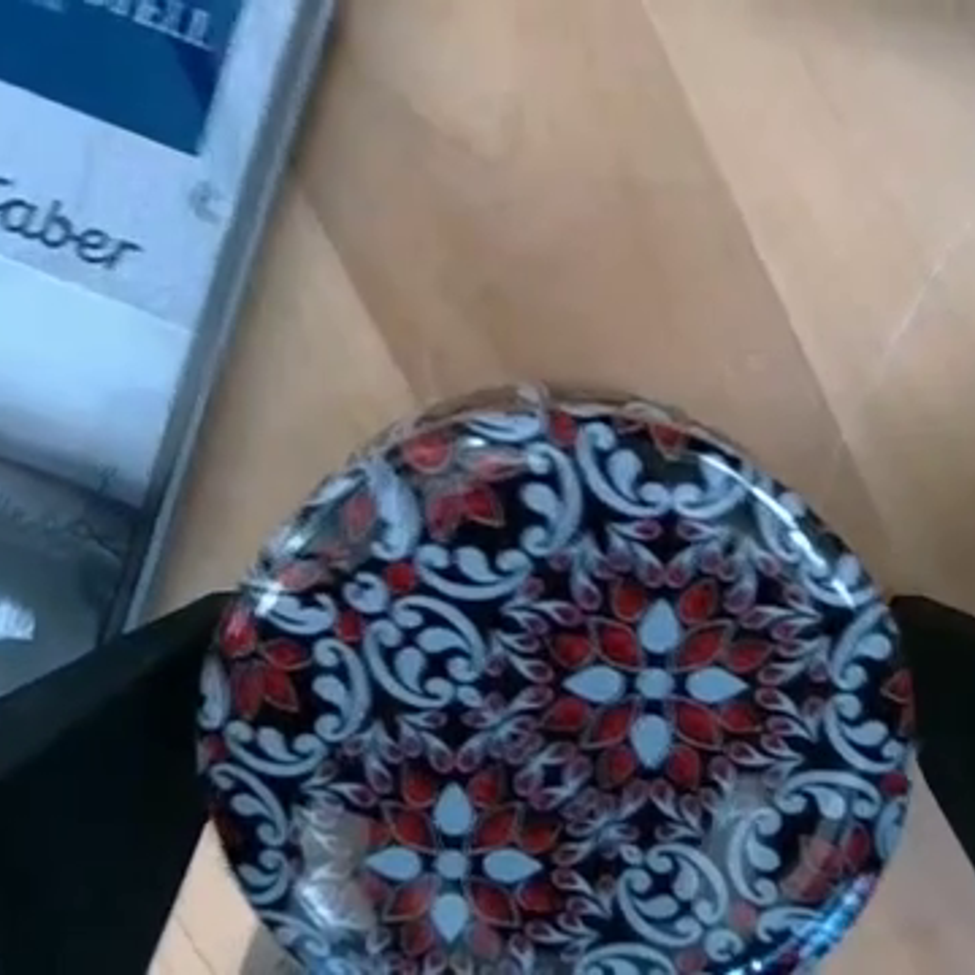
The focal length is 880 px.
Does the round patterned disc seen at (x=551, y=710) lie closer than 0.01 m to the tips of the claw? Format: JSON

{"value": false}

